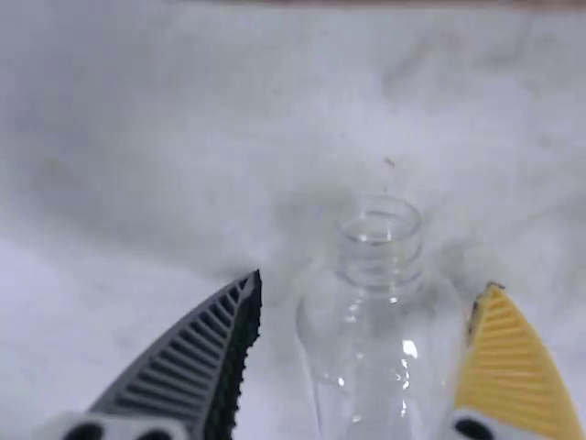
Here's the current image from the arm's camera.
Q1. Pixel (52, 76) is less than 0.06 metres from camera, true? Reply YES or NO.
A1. NO

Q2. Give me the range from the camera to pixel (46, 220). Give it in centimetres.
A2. around 12.2 centimetres

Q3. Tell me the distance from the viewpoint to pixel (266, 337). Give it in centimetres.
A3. around 14.1 centimetres

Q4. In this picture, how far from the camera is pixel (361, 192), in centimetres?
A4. around 11.4 centimetres

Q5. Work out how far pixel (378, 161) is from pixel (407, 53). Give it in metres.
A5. around 0.027 metres

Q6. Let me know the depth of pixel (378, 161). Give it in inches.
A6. around 4.3 inches

